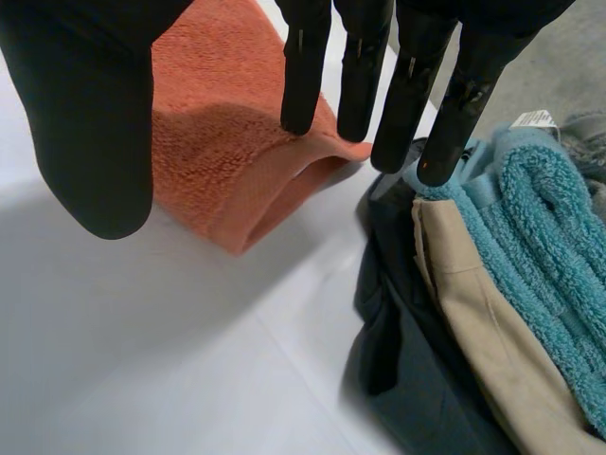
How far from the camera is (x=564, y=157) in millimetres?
179

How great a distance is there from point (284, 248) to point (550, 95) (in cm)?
52.4

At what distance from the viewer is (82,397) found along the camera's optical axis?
0.361ft

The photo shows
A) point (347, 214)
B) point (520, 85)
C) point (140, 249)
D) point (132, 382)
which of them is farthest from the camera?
point (520, 85)

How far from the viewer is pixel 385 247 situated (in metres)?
0.231

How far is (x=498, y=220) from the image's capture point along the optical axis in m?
0.195

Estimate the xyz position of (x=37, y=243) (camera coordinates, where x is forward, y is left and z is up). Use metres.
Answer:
(0.122, 0.086, -0.006)

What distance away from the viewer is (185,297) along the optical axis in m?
0.148

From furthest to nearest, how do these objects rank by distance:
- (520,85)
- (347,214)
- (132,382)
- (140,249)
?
(520,85)
(347,214)
(140,249)
(132,382)

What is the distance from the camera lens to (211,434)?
129mm

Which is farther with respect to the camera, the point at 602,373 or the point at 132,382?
the point at 602,373

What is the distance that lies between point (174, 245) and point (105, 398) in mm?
62

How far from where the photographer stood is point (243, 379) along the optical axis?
14.7cm

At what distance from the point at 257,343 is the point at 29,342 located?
8.1 cm

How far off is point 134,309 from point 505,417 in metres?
0.186

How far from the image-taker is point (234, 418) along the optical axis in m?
0.137

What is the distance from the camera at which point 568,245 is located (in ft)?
0.597

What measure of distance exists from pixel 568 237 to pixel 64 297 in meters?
0.217

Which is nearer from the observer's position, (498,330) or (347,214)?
(498,330)

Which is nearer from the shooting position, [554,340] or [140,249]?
[140,249]

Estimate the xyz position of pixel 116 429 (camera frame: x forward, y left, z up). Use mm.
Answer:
(111, 55, -62)

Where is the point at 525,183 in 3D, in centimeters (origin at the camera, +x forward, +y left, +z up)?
(18.6, -11.3, 2.1)

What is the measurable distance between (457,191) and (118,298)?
0.561ft
